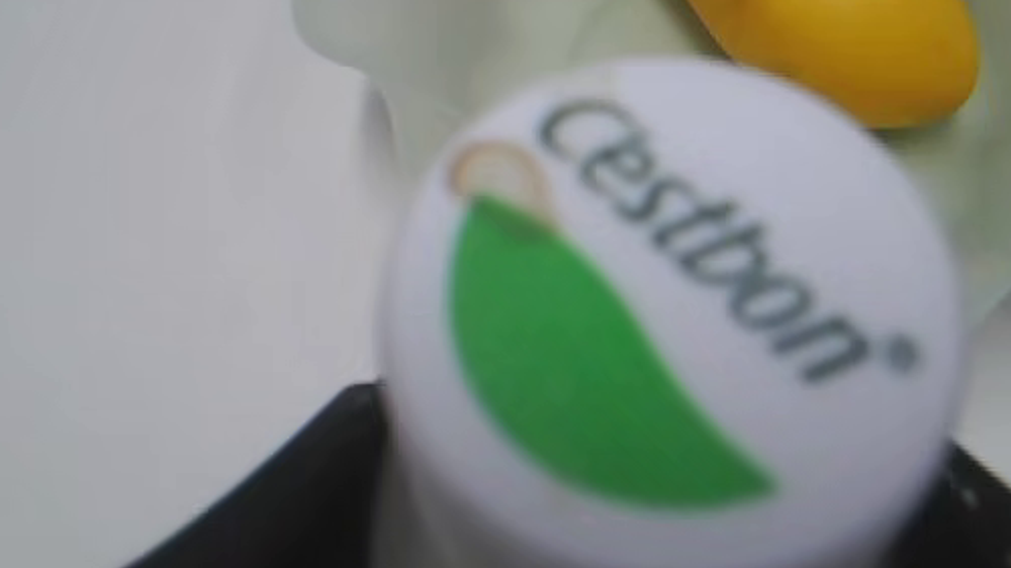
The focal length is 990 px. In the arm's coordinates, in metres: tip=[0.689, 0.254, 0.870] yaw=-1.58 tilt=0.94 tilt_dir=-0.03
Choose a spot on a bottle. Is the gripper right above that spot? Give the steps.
Bottle: at (732, 411)
Going straight down, the gripper lands at: (619, 485)
Error right in the picture ≈ 0.005 m
Error up in the picture ≈ -0.010 m (measured in the arm's xy plane; from this camera angle, the point appears above the landing spot)
Picture right, in the arm's axes = (cos(yaw), sin(yaw)) = (cos(-1.58), sin(-1.58)) = (-0.009, -1.000)
Picture up, in the arm's axes = (-sin(yaw), cos(yaw)) = (1.000, -0.009)
Move = error right × picture right + error up × picture up = 0.005 × (-0.009, -1.000) + (-0.010) × (1.000, -0.009) = (-0.010, -0.005) m
Target = tip + move = (0.689, 0.254) + (-0.010, -0.005) = (0.679, 0.249) m
Distance to move = √((-0.010)² + (-0.005)²) = 0.011 m
Lined up (within 0.02 m)? 0.011 < 0.02, so yes
